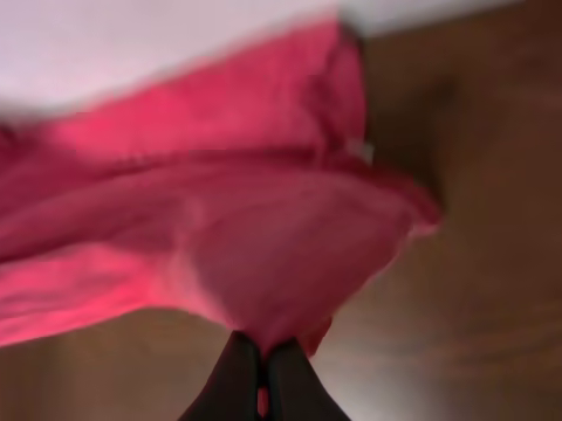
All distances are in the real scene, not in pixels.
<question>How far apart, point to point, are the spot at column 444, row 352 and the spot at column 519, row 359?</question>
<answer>2.3 inches.</answer>
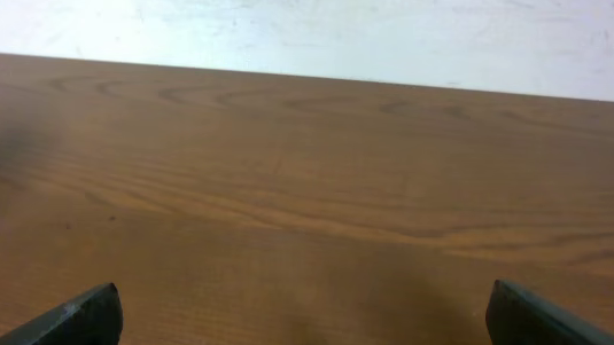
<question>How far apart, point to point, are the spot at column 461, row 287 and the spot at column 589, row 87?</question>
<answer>17.5 inches.</answer>
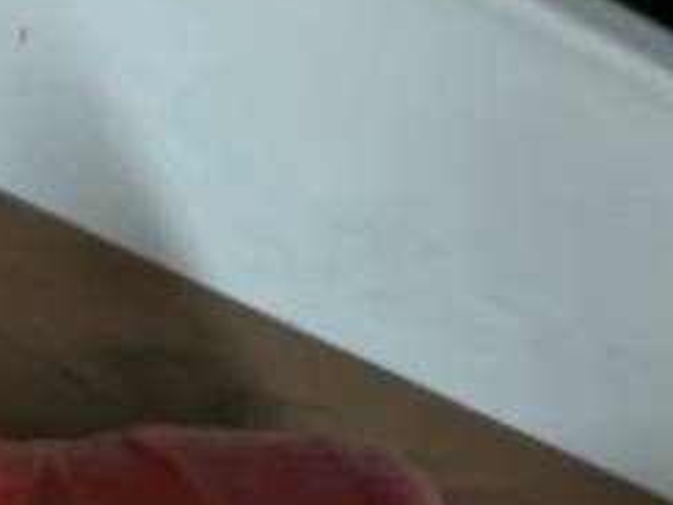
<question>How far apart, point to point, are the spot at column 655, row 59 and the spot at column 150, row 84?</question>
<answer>13.7 inches.</answer>
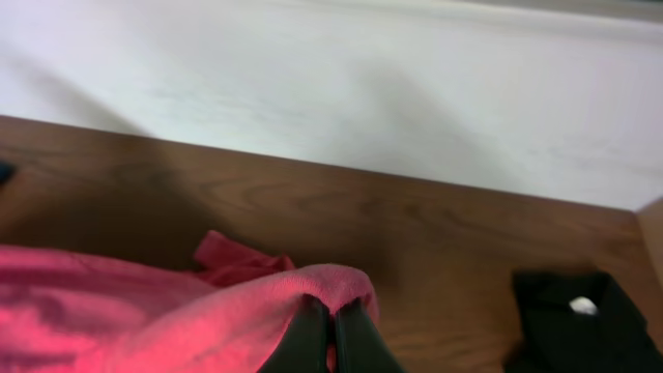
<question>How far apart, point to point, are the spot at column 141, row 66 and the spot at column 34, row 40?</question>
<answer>7.4 inches.</answer>
